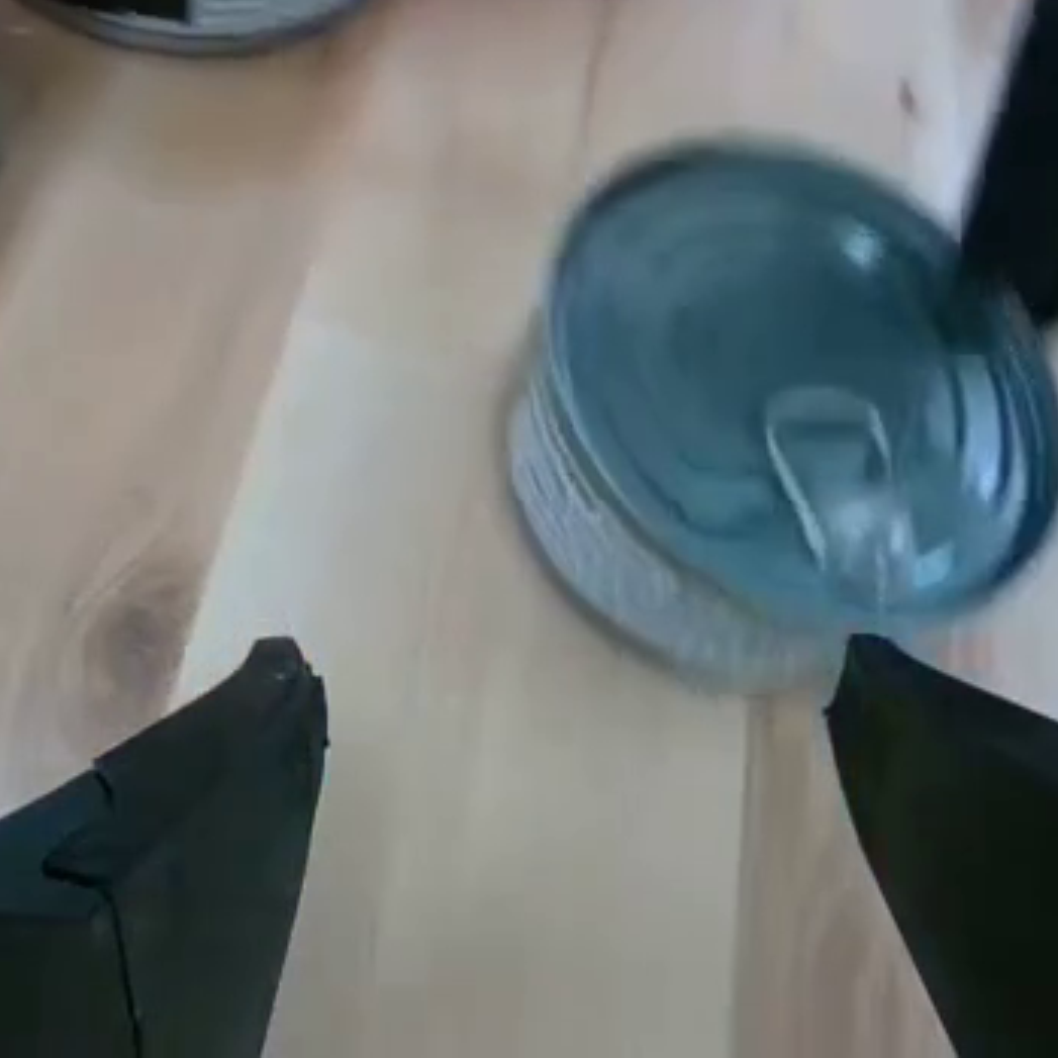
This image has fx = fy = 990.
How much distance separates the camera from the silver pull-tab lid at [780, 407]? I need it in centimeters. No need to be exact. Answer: About 14 cm
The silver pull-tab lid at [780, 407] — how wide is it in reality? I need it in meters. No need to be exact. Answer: About 0.08 m
